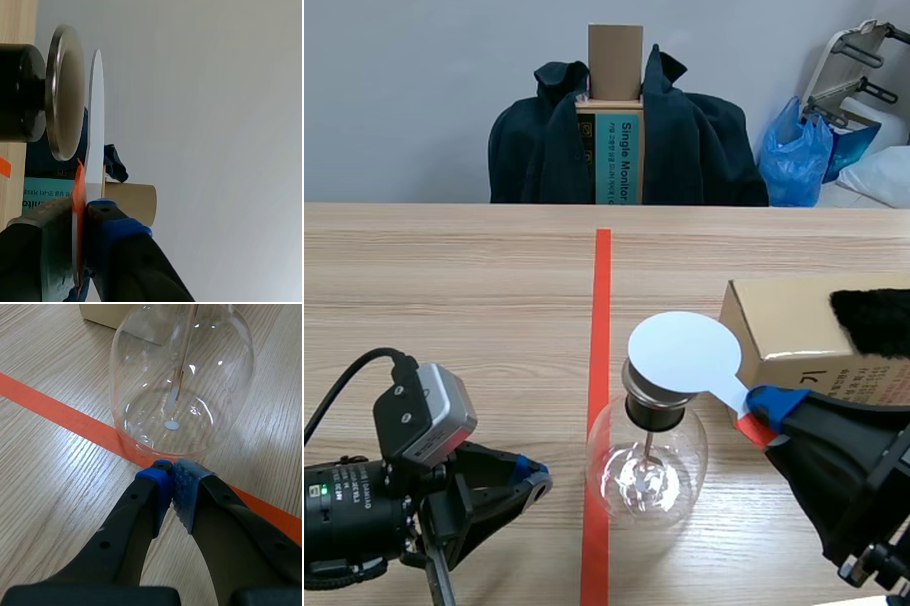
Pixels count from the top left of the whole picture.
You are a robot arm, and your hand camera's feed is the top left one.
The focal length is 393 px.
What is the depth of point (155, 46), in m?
0.973
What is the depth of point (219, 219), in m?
1.279
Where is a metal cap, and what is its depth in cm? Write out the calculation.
Pixel: (61, 90)
Endpoints: (65, 25), (65, 160)
Size in the image = 160 - 25 = 135 px
True size ~ 4.7 cm
Distance from the camera = focal length * true size / size in the image = 393 * 4.7 / 135 = 13.7 cm
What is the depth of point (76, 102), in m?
0.158
